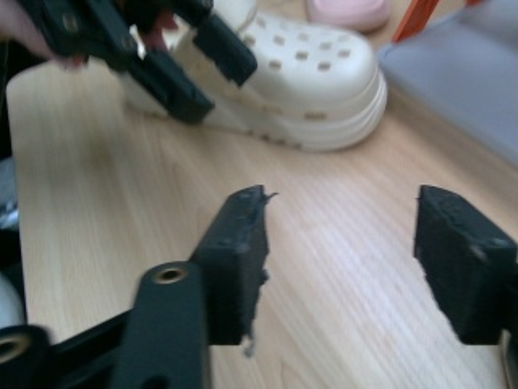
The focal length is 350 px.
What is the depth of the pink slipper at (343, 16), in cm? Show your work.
Real size ≈ 8.6 cm
Opposite edges: (309, 16), (387, 16)
Apparent size = 387 − 309 = 78 px
Distance = focal length × real size ÷ apparent size = 350 × 8.6 ÷ 78 = 38.6 cm
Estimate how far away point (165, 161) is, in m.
0.30
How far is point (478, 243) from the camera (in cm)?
7.1
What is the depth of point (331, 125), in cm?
27.0
